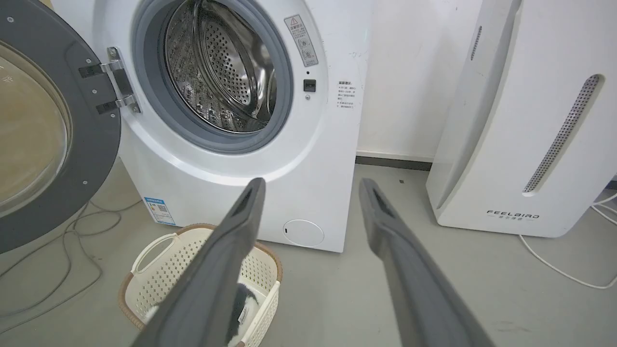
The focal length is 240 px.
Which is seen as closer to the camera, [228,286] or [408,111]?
[228,286]

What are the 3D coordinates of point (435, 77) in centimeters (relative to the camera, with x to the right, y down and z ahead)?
(45.3, -33.0, 82.0)

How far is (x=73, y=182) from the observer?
0.46 metres

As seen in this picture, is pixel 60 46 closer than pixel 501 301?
Yes

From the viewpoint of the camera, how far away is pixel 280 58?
1.360 ft

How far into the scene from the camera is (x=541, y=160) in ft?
1.81

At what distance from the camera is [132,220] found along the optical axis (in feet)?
2.70

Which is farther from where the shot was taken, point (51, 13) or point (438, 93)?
point (438, 93)

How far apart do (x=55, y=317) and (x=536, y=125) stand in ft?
4.05

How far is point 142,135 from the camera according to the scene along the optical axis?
1.874ft

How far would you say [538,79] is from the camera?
1.500 feet

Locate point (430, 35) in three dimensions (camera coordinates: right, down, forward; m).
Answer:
(0.403, -0.443, 0.757)

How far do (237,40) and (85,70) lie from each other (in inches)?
18.02

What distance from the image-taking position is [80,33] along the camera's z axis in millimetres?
444

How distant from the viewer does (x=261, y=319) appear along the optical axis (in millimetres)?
412

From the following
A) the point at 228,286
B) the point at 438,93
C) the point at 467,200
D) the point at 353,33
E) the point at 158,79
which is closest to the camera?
the point at 228,286

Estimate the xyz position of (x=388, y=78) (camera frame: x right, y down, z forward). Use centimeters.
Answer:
(29.6, -33.8, 85.5)

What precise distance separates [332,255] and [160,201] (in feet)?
1.75

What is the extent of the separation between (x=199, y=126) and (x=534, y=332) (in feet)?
3.05

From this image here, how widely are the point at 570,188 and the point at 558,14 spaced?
442mm

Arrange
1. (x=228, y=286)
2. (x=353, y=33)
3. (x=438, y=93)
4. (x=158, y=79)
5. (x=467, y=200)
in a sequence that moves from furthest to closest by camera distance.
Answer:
(x=438, y=93)
(x=467, y=200)
(x=158, y=79)
(x=353, y=33)
(x=228, y=286)

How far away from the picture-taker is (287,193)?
56.9cm

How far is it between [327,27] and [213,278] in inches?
15.33
